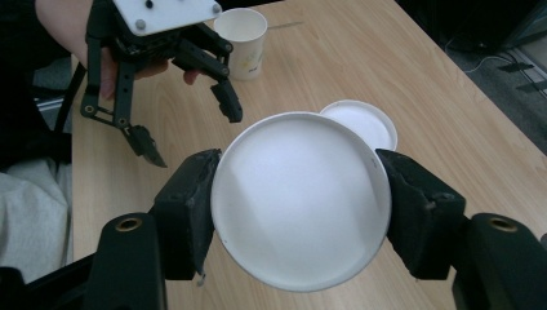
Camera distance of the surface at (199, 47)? about 25.5cm
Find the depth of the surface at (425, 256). about 7.1cm
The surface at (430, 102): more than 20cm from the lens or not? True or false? true
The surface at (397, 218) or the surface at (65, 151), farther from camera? the surface at (65, 151)
